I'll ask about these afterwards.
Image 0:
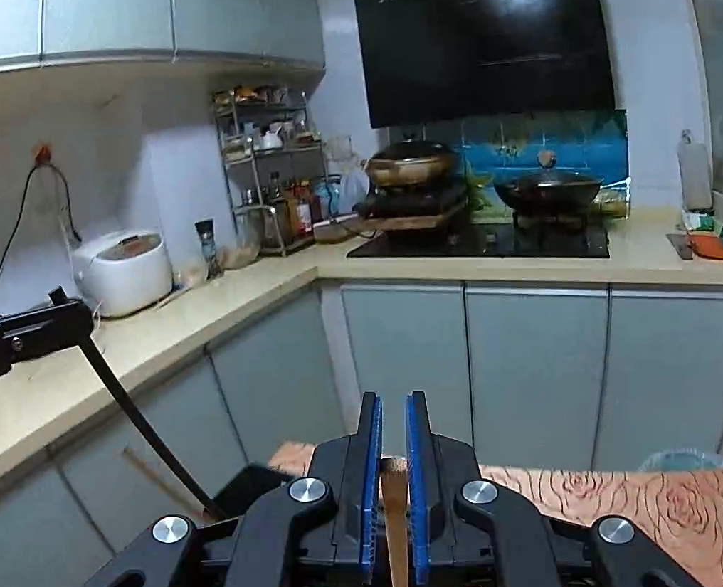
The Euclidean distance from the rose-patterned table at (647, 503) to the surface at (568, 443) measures 0.757 m.
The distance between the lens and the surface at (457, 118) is 1.355 m.
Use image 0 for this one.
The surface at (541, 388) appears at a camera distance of 1.072 m.
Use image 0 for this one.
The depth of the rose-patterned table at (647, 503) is 0.391 m.
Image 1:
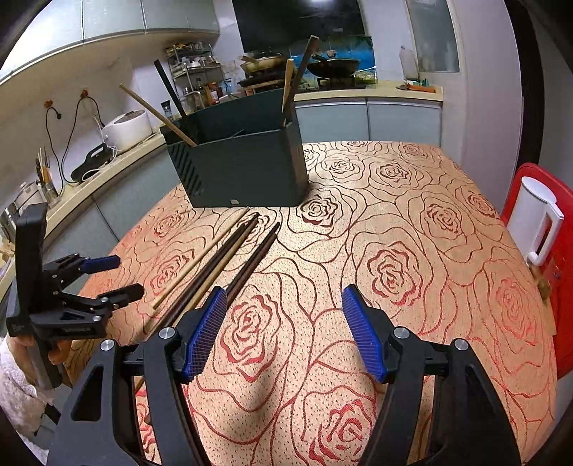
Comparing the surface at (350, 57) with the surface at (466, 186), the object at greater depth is the surface at (350, 57).
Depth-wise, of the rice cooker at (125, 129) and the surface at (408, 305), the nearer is the surface at (408, 305).
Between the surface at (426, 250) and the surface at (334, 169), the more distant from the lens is the surface at (334, 169).
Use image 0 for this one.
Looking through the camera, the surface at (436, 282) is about 1.120 m away.
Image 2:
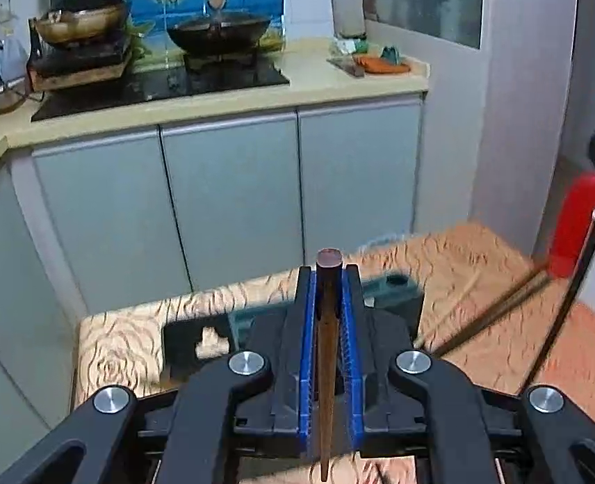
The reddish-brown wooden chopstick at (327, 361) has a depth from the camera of 0.124 m.
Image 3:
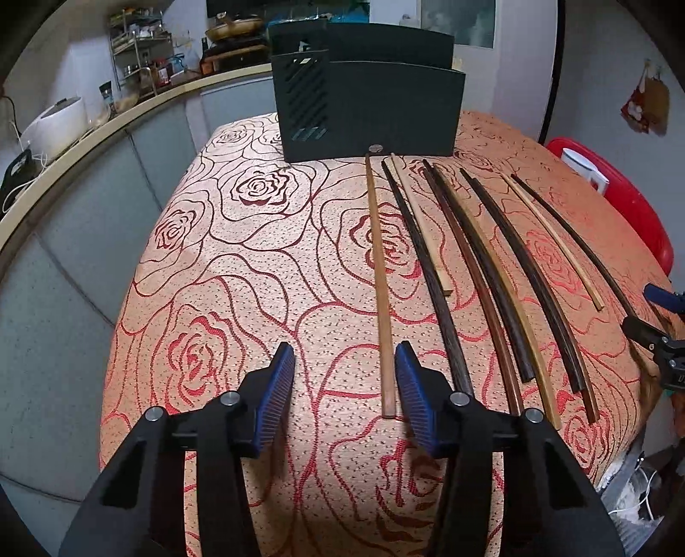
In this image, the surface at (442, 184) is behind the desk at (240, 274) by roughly 0.064 m.
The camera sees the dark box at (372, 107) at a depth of 0.231 m.
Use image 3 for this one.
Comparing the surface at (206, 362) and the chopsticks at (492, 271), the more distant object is the chopsticks at (492, 271).
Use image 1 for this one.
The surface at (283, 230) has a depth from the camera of 0.279 m.
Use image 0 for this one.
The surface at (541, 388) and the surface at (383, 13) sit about 1.327 m from each other.
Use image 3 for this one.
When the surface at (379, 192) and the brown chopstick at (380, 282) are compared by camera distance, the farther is the surface at (379, 192).
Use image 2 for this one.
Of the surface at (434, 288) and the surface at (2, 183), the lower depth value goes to the surface at (434, 288).
